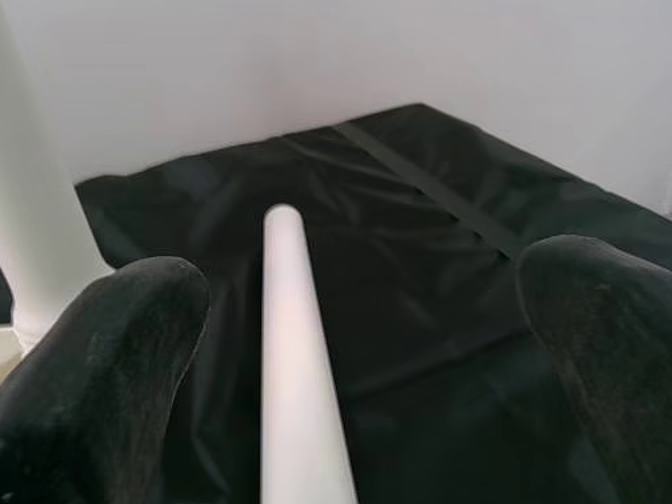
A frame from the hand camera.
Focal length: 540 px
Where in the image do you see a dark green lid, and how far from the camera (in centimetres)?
Not in this picture.

